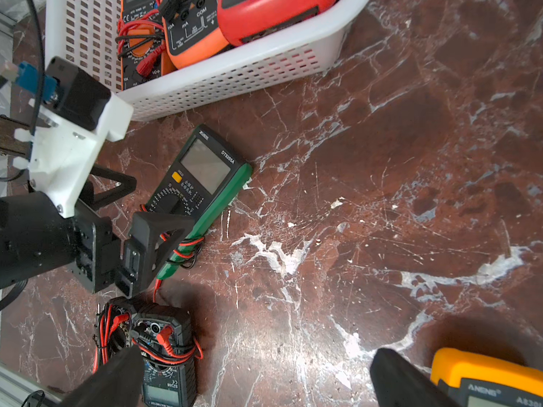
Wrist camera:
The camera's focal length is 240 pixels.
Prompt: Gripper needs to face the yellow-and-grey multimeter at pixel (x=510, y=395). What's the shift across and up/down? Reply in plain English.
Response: Adjust 17.1 centimetres right and 8.4 centimetres down.

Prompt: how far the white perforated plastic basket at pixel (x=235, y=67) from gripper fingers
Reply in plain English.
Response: It measures 17.8 centimetres.

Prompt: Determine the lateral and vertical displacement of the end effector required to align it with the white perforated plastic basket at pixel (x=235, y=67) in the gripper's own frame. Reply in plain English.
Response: Shift 1.6 centimetres left and 10.1 centimetres up.

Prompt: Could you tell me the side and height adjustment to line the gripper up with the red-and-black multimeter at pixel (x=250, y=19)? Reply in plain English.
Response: Jog 0.5 centimetres left and 12.8 centimetres up.

